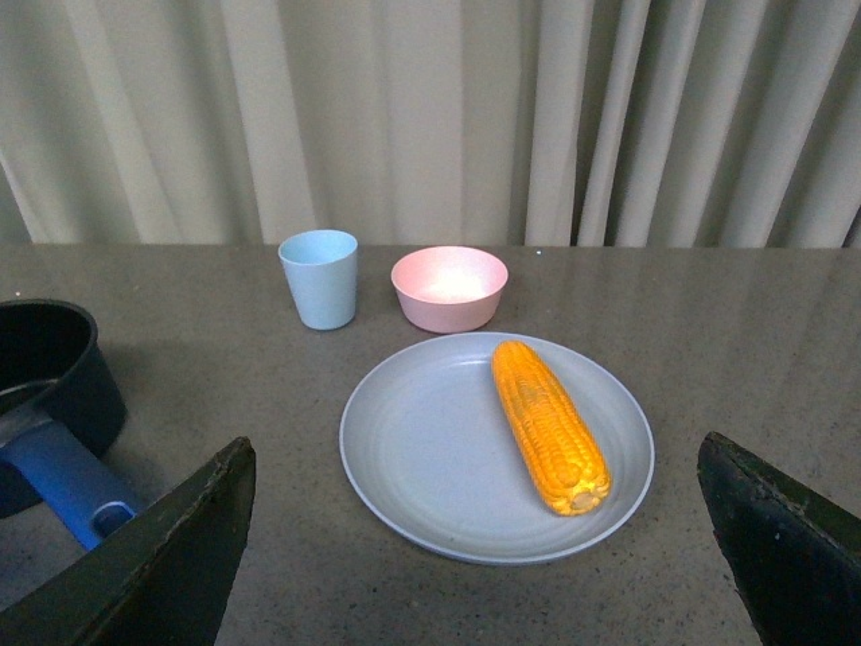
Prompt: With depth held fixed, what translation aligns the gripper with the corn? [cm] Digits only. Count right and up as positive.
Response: [+7.5, -17.1]

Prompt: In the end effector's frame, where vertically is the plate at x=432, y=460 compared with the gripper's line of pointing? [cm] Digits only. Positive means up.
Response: -21.3

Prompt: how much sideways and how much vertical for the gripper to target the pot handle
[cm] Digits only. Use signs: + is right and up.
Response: [-19.2, -14.0]

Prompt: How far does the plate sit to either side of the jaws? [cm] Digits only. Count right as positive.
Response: -0.7

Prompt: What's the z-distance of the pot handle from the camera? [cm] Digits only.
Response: 27.6

